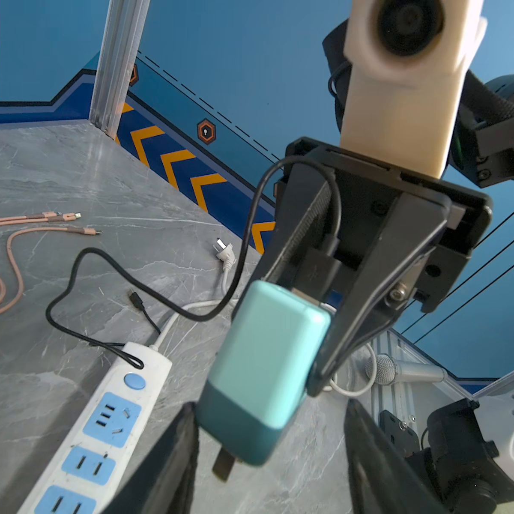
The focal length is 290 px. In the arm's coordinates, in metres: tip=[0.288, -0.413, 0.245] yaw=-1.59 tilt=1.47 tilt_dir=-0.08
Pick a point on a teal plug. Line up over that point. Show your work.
Teal plug: at (261, 369)
Spot straight below the gripper: (275, 414)
Gap right in the image ≈ -0.014 m
Gap up in the image ≈ 0.001 m
Image right, in the arm's axes = (cos(yaw), sin(yaw)) = (cos(-1.59), sin(-1.59)) = (-0.019, -1.000)
Image up, in the arm's axes = (-sin(yaw), cos(yaw)) = (1.000, -0.019)
Move = gap right × image right + gap up × image up = -0.014 × (-0.019, -1.000) + 0.001 × (1.000, -0.019) = (0.001, 0.014) m
New position = tip + move = (0.288, -0.413) + (0.001, 0.014) = (0.289, -0.399) m
Length of the move = √(0.001² + 0.014²) = 0.014 m
Lined up before moving (within 0.02 m)? 0.014 < 0.02, so yes
